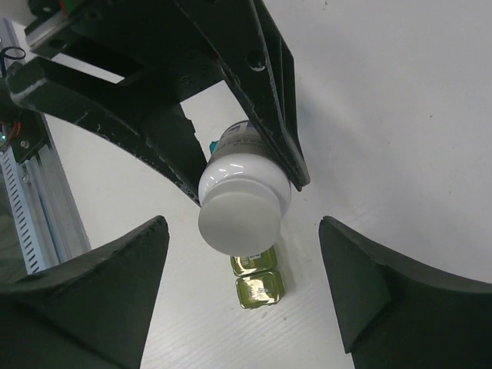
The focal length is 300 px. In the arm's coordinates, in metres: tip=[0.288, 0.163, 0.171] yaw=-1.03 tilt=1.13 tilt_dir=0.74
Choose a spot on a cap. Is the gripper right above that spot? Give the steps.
Cap: pixel (240, 217)
Going straight down, the gripper lands at: (244, 222)
Offset right in the image ≈ 0.004 m
Offset up in the image ≈ 0.001 m
Image right, in the arm's axes = (cos(yaw), sin(yaw)) = (cos(-1.03), sin(-1.03)) = (0.515, -0.857)
Image up, in the arm's axes = (-sin(yaw), cos(yaw)) = (0.857, 0.515)
Move = offset right × image right + offset up × image up = 0.004 × (0.515, -0.857) + 0.001 × (0.857, 0.515) = (0.003, -0.003) m
New position = tip + move = (0.288, 0.163) + (0.003, -0.003) = (0.291, 0.160) m
Distance to move = √(0.003² + (-0.003)²) = 0.004 m
Lined up (within 0.02 m)? 0.004 < 0.02, so yes
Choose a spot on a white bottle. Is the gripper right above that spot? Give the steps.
White bottle: pixel (243, 188)
Going straight down, the gripper lands at: (244, 222)
Offset right in the image ≈ 0.007 m
Offset up in the image ≈ 0.013 m
Image right, in the arm's axes = (cos(yaw), sin(yaw)) = (cos(-1.03), sin(-1.03)) = (0.515, -0.857)
Image up, in the arm's axes = (-sin(yaw), cos(yaw)) = (0.857, 0.515)
Move = offset right × image right + offset up × image up = 0.007 × (0.515, -0.857) + 0.013 × (0.857, 0.515) = (0.015, 0.001) m
New position = tip + move = (0.288, 0.163) + (0.015, 0.001) = (0.303, 0.164) m
Distance to move = √(0.015² + 0.001²) = 0.015 m
Lined up (within 0.02 m)? 0.015 < 0.02, so yes
